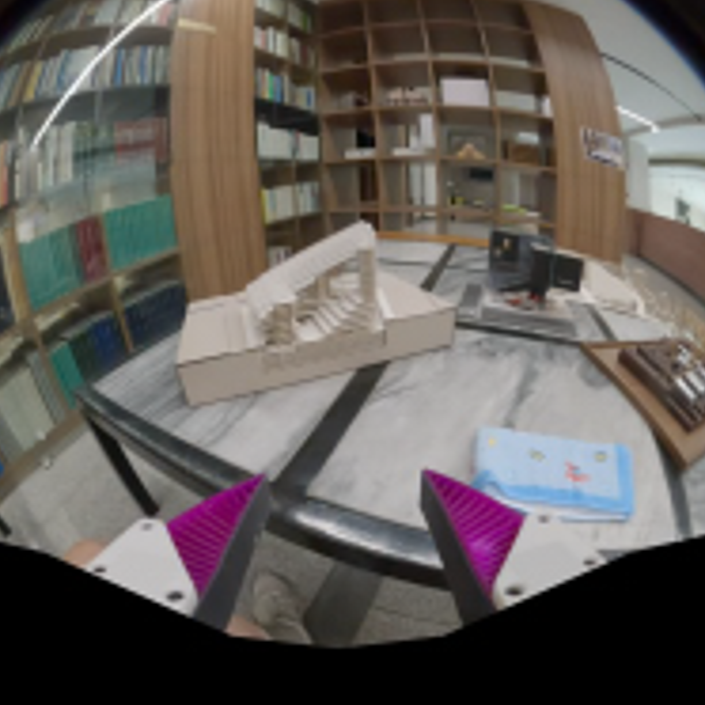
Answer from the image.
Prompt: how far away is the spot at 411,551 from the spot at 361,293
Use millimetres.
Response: 423 mm

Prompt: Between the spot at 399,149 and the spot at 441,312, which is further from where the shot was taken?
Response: The spot at 399,149

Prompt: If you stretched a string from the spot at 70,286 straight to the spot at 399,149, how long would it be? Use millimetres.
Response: 2749 mm

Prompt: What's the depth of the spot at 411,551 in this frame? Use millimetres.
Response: 294 mm

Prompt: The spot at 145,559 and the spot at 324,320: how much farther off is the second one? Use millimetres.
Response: 537 mm

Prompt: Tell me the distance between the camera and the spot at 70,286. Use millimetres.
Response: 989 mm

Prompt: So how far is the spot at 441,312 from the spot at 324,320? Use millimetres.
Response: 239 mm

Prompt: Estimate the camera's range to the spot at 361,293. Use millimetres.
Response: 580 mm

